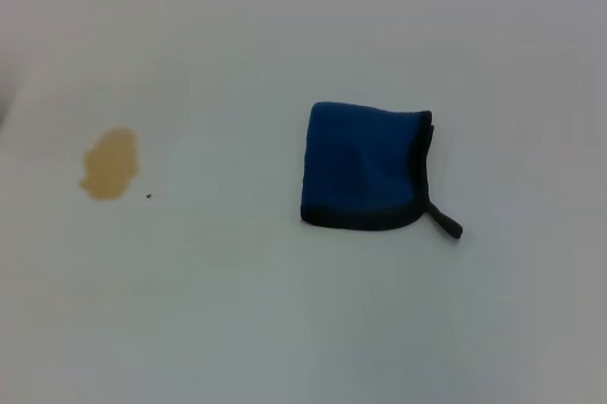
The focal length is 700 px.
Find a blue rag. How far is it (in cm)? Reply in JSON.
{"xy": [365, 183], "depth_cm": 57.9}
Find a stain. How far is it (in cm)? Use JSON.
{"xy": [112, 164], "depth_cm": 60.7}
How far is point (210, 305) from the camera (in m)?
0.537
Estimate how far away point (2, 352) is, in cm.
52.0
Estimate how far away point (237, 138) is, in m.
0.619
